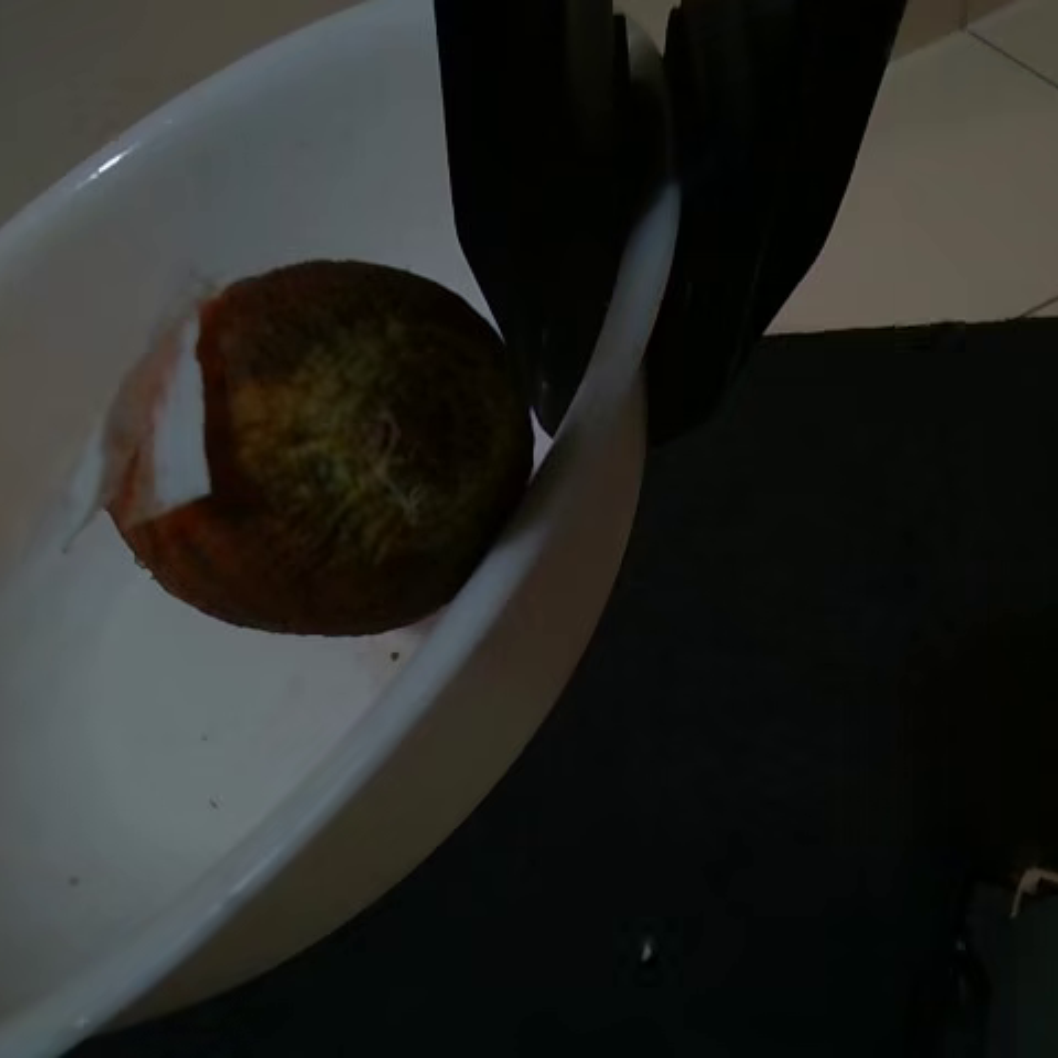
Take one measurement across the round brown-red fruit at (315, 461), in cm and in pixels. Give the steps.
Actual span ≈ 3.3 cm
Edge pixels: (315, 261), (315, 635)
Span in the image = 635 - 261 = 374 px
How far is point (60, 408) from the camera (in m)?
0.18
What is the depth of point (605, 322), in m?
0.07
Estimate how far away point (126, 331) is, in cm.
17.6
